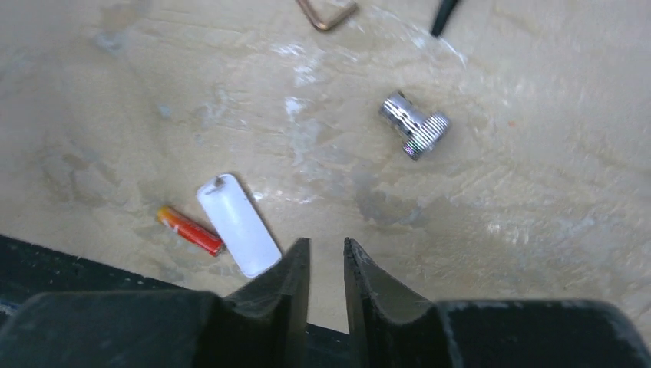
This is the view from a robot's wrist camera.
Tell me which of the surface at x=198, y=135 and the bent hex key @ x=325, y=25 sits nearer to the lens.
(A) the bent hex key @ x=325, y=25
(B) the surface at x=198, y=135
A
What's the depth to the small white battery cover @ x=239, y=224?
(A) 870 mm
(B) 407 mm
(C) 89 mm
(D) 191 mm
D
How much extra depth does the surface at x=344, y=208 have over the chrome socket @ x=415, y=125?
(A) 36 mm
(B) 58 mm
A
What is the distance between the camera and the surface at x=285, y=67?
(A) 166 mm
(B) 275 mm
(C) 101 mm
A
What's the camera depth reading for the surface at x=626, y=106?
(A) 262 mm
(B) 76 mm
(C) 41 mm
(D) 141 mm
D
